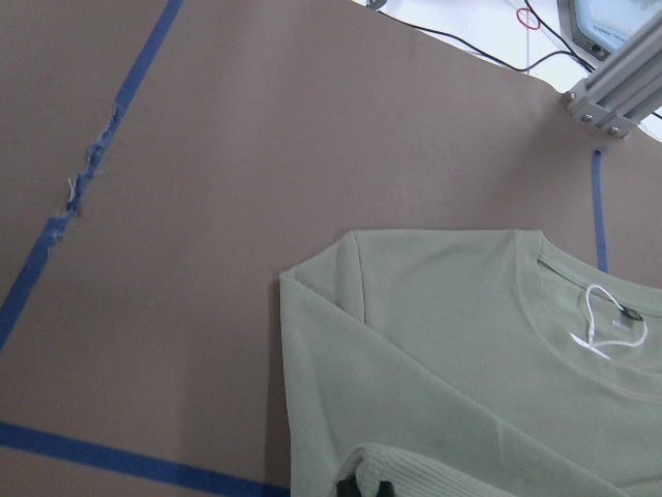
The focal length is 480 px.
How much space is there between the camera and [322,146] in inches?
14.27

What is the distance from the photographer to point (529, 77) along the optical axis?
1.563ft

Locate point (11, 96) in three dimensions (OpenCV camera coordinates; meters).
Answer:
(-0.200, -0.097, 0.299)

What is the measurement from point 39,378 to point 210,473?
0.327 ft

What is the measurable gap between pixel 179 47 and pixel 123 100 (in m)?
0.066

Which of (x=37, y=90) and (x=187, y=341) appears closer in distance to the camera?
(x=187, y=341)

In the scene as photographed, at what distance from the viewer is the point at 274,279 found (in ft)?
1.007

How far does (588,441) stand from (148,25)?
17.02 inches

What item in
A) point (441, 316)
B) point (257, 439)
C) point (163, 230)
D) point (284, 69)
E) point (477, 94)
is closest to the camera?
point (257, 439)

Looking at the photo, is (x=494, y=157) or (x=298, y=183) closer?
(x=298, y=183)

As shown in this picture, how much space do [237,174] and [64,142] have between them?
107 mm

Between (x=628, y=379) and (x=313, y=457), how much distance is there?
255 millimetres

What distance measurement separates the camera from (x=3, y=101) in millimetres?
296

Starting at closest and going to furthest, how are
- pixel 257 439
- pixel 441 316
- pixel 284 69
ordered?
1. pixel 257 439
2. pixel 441 316
3. pixel 284 69

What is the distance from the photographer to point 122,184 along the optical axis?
30.0 cm

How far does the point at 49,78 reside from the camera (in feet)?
1.026

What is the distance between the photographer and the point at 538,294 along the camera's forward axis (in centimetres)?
37.1

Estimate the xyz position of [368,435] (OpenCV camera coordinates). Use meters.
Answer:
(0.022, 0.109, 0.286)

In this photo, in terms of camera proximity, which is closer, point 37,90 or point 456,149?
point 37,90

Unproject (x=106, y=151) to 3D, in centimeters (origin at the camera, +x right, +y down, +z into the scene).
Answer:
(-14.3, -6.3, 30.5)

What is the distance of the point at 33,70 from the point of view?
311 mm

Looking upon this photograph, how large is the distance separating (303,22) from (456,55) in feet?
0.495

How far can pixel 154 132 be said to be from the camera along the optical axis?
0.322 metres
